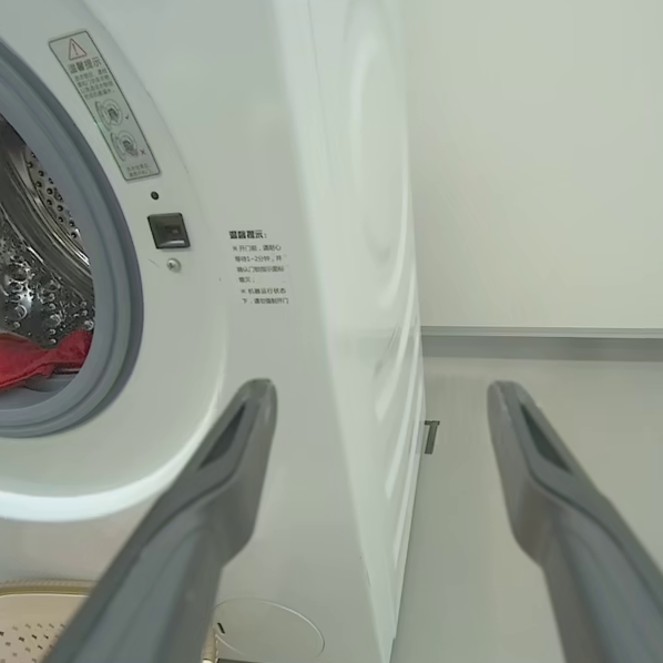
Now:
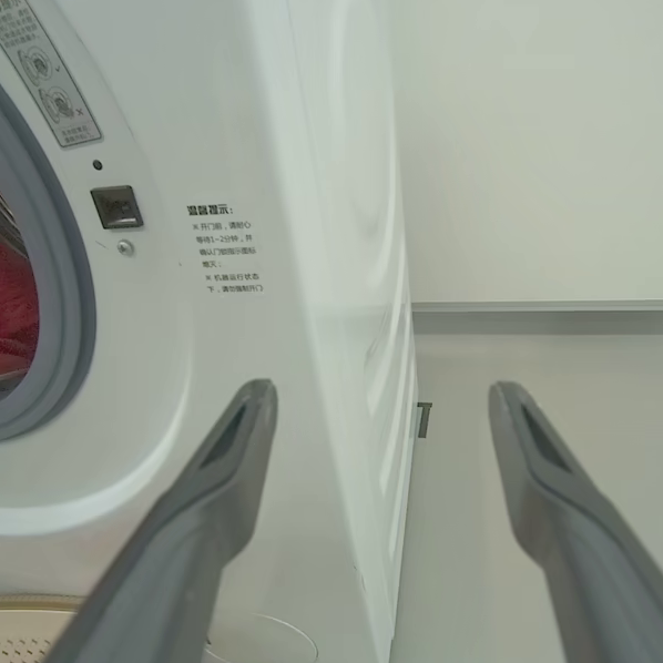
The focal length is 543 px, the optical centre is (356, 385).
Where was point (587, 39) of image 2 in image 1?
[589, 85]
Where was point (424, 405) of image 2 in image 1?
[431, 423]
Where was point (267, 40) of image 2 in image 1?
[301, 99]
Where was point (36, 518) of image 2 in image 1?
[73, 506]
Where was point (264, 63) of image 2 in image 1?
[298, 118]
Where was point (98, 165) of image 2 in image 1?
[155, 196]
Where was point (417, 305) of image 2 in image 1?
[427, 328]
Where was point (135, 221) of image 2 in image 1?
[183, 242]
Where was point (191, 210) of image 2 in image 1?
[232, 234]
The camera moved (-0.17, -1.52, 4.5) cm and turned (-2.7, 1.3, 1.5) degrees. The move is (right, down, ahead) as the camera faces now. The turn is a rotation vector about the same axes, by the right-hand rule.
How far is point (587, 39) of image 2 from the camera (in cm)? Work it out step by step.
Match in image 1: (589, 85)
Lens distortion: small
Without the rotation = (589, 85) rotated by (2.7, -1.3, -1.5) degrees = (572, 48)
Shift in x = 572 − 587 = -15 px
Pixels from centre = 572 − 356 = 216 px
Depth = (focal length × move right − pixels from centre × move ahead) ÷ shift = (543 × (-0.17) − 216 × 4.5) ÷ (-15) = (-92.31 − 972) ÷ (-15) = -1064.31 ÷ (-15) = 71.0 cm
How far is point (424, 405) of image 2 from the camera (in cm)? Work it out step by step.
Match in image 1: (431, 423)
Lens distortion: small
Without the rotation = (431, 423) rotated by (2.7, -1.3, -1.5) degrees = (419, 395)
Shift in y = 395 − 405 = -10 px
Pixels from centre = 395 − 385 = 10 px
Depth = (focal length × move down − pixels from centre × move ahead) ÷ shift = (543 × (-1.52) − 10 × 4.5) ÷ (-10) = (-825.36 − 45) ÷ (-10) = -870.36 ÷ (-10) = 87.0 cm
